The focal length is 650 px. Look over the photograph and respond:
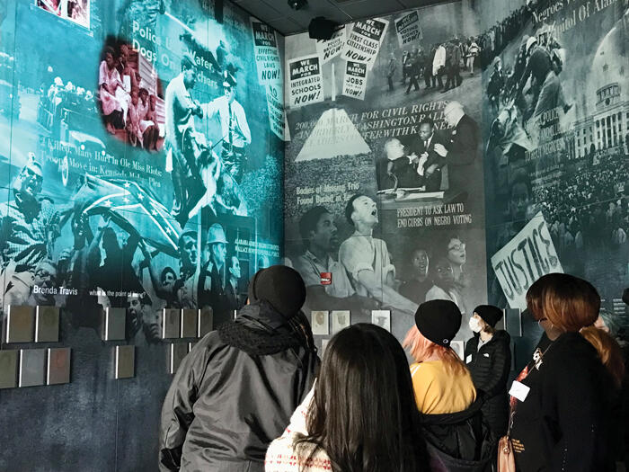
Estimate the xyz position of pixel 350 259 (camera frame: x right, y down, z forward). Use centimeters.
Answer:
(48, 31, 851)

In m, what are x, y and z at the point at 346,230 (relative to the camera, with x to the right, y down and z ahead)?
(0.43, -0.07, 8.61)

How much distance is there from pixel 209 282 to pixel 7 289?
265 centimetres

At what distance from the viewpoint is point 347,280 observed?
852 centimetres

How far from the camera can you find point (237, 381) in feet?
8.59

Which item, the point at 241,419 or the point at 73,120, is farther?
the point at 73,120

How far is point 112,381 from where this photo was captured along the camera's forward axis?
20.3ft

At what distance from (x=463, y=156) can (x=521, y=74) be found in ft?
4.17

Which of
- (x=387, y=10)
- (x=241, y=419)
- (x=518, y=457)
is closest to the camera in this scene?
(x=241, y=419)

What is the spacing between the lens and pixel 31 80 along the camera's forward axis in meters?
5.60

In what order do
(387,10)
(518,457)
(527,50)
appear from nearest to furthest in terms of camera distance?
1. (518,457)
2. (527,50)
3. (387,10)

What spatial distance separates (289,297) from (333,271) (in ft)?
19.8

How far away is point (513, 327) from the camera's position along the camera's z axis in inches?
277

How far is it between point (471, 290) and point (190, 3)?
4761 mm

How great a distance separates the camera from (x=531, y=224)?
22.5 feet

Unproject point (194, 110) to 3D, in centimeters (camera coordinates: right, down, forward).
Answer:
(-139, -146, 749)

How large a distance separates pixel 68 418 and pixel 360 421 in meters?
4.96

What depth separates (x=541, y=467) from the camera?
2.89 metres

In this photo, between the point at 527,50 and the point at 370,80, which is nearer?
the point at 527,50

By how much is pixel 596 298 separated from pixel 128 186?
4.79 meters

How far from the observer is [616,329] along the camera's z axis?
5570 mm

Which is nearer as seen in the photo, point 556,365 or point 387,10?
point 556,365

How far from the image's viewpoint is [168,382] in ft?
22.6
